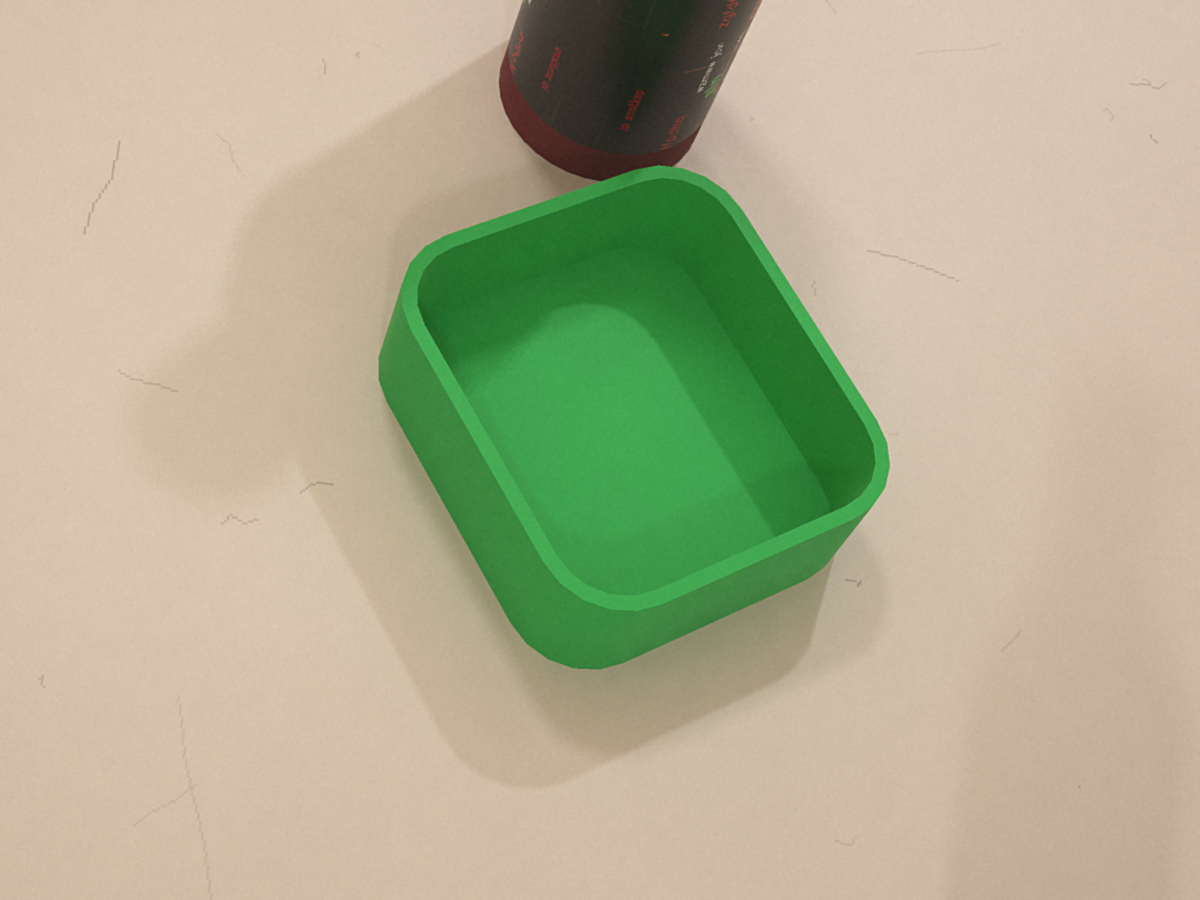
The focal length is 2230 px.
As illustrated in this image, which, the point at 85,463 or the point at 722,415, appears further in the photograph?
the point at 722,415

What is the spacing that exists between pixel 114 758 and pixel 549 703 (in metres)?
0.114

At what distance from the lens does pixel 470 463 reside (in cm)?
58.5

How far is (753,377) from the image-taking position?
25.69 inches

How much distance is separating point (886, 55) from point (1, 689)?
13.84 inches

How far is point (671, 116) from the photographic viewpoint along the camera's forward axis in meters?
0.652

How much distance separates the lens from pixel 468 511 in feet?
1.962

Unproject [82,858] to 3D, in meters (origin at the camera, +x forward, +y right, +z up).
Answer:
(0.543, -0.126, -0.099)

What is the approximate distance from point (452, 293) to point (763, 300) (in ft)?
0.289

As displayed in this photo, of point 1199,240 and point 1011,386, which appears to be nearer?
point 1011,386

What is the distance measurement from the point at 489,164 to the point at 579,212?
0.177ft

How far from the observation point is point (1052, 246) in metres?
0.707

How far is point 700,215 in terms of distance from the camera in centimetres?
64.3

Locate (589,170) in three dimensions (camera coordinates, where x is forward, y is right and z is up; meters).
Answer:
(0.671, -0.003, 0.084)

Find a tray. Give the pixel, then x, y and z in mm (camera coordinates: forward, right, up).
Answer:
(627, 413), at (636, 8, 10)

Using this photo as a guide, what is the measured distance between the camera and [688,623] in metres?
0.601

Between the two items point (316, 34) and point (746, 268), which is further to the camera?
point (316, 34)

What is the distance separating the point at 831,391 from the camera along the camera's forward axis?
0.618 metres
